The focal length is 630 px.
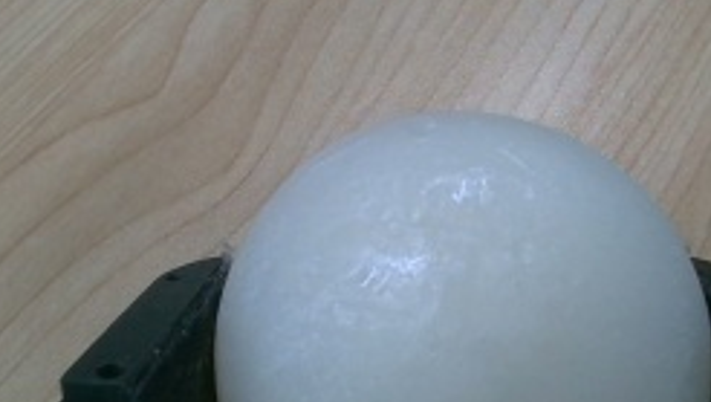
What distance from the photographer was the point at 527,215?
0.229ft

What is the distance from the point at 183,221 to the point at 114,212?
0.015 meters

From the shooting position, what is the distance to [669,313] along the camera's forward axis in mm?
70

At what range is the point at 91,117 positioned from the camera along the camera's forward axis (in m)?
0.137

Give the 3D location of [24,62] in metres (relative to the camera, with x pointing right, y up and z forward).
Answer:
(-0.073, 0.030, 0.144)

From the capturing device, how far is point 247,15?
142 mm

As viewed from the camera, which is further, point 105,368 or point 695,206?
point 695,206

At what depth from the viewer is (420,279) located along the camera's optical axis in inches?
2.64

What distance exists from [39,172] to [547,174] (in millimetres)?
107

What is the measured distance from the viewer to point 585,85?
12.8cm

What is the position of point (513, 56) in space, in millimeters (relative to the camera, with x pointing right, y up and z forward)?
(33, 30, 132)

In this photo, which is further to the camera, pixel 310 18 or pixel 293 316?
pixel 310 18

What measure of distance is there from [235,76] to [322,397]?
88 mm

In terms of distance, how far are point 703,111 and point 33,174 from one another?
13.7 centimetres

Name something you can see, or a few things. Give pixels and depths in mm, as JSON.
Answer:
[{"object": "white ball", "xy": [463, 348], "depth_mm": 64}]

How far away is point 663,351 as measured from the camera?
0.068 meters

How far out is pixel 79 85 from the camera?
5.54 inches

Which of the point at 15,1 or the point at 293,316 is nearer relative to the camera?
the point at 293,316
